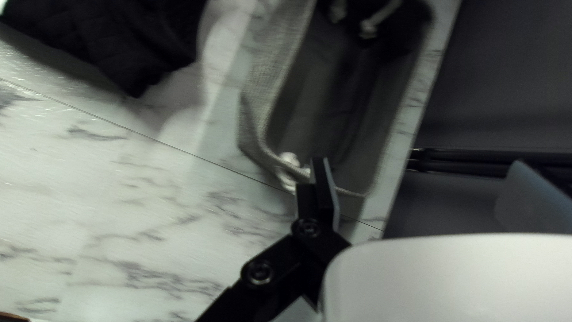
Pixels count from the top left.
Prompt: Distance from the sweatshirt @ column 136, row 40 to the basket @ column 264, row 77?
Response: 15 centimetres

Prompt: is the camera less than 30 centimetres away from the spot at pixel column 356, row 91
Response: No

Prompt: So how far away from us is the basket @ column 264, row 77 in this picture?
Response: 42 centimetres

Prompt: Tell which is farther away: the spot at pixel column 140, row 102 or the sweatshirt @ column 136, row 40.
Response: The spot at pixel column 140, row 102

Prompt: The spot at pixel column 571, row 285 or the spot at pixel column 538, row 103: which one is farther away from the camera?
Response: The spot at pixel column 538, row 103

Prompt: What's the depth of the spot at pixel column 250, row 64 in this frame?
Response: 50 centimetres

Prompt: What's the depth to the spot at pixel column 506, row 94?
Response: 53 centimetres

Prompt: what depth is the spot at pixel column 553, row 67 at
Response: 48 centimetres

